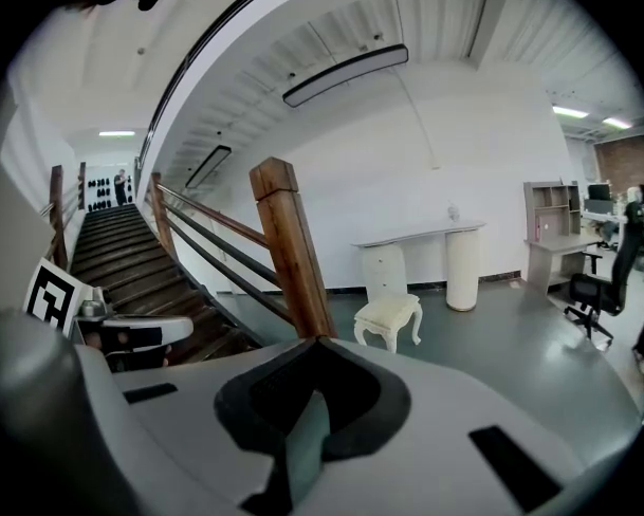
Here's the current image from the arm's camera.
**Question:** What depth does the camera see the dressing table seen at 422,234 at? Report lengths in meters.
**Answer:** Approximately 1.04 metres.

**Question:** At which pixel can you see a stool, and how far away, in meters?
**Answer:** 389,318, 0.76 metres

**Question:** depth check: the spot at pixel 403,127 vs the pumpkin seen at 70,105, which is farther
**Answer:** No pumpkin in view, so I can't say.

